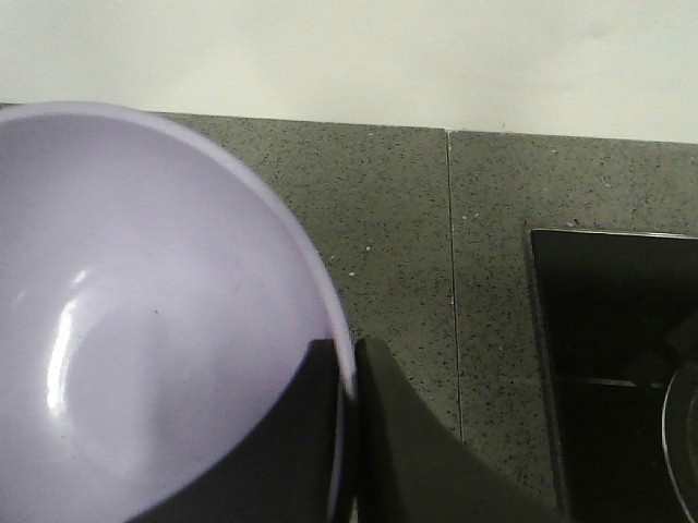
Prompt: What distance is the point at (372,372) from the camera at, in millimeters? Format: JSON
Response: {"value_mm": 100}

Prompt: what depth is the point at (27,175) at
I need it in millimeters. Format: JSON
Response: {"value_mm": 136}

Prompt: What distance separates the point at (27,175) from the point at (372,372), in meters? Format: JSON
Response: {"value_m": 0.10}

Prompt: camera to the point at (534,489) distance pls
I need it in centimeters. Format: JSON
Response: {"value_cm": 32}

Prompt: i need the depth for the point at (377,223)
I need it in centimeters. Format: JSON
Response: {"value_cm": 42}

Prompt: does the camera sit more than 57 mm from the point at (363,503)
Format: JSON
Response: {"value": true}

